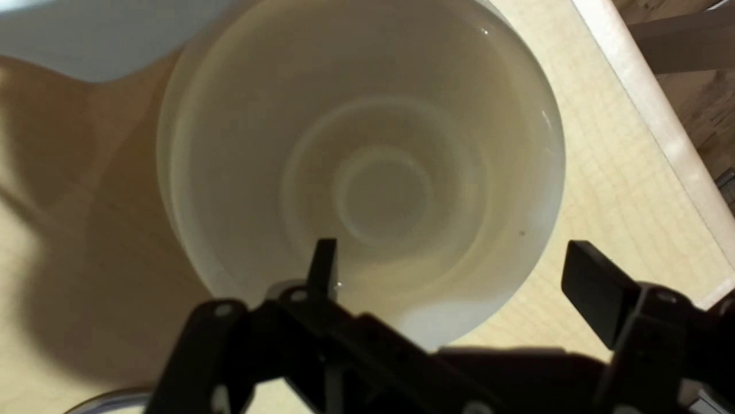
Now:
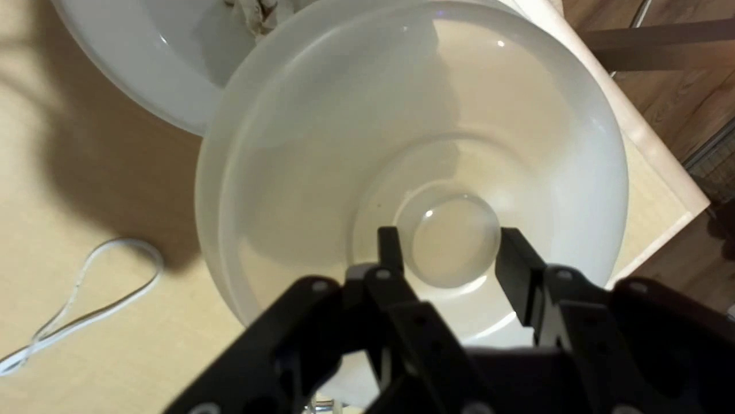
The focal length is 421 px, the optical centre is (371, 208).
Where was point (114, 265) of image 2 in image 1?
out of view
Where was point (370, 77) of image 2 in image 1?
out of view
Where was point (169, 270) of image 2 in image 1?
out of view
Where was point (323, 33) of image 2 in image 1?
out of view
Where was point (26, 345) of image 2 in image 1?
out of view
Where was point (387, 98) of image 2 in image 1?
out of view
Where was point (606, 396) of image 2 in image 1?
on the gripper
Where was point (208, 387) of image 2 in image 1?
on the gripper
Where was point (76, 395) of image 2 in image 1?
out of view
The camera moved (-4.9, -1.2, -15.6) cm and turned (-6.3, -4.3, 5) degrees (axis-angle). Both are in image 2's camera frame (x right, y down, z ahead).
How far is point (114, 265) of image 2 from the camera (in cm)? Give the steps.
Match in image 1: out of view, so can't triangulate
Depth ≈ 37.1 cm
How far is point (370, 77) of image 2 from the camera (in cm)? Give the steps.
Match in image 1: out of view, so can't triangulate
Depth ≈ 16.4 cm
